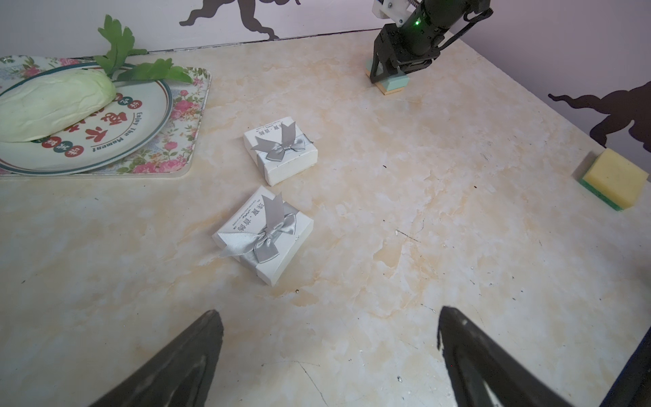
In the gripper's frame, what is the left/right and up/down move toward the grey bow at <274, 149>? Left 6.8 centimetres and up 0.5 centimetres.
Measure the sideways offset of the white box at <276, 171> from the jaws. Left 6.5 centimetres.
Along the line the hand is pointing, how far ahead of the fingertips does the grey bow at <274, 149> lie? 22.3 centimetres.
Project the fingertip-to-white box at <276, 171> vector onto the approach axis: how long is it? 20.5 centimetres.
